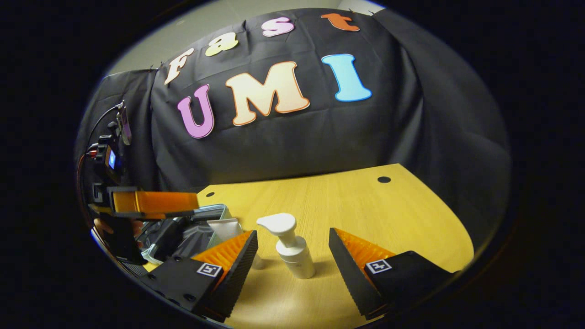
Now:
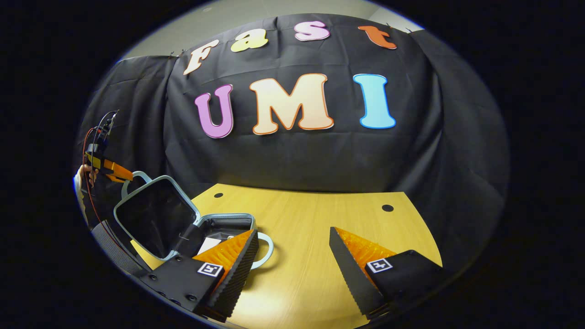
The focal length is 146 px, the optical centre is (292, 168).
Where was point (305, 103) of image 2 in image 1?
[278, 89]
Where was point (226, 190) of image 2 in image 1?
[218, 189]
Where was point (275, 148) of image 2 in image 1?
[257, 136]
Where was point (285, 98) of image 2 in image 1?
[260, 88]
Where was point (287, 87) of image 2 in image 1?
[260, 78]
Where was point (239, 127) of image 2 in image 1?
[220, 123]
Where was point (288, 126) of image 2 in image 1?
[265, 112]
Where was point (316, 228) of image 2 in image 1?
[308, 210]
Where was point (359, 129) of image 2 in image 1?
[336, 104]
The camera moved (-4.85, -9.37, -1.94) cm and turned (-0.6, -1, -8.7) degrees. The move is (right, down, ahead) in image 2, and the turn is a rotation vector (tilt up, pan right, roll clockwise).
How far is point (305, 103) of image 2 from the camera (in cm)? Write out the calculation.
Match in image 1: (278, 89)
Lens distortion: too large to triangulate
Estimated depth ≈ 61.8 cm
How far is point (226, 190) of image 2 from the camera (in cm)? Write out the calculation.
Match in image 1: (218, 189)
Lens distortion: too large to triangulate
Estimated depth ≈ 86.6 cm
